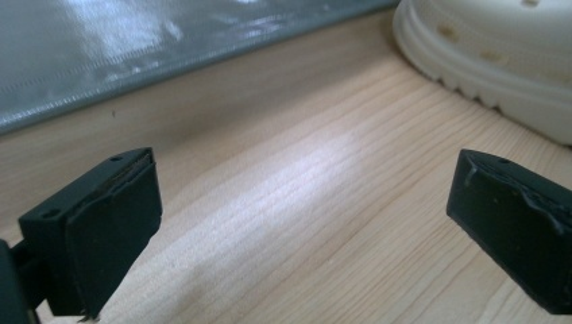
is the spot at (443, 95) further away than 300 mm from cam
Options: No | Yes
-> No
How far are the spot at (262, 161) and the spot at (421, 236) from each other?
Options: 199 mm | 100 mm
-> 100 mm
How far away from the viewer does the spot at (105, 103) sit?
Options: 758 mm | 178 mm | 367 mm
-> 178 mm
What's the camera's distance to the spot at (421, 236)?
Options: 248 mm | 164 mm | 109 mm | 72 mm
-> 164 mm
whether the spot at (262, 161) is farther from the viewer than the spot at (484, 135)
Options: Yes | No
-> No
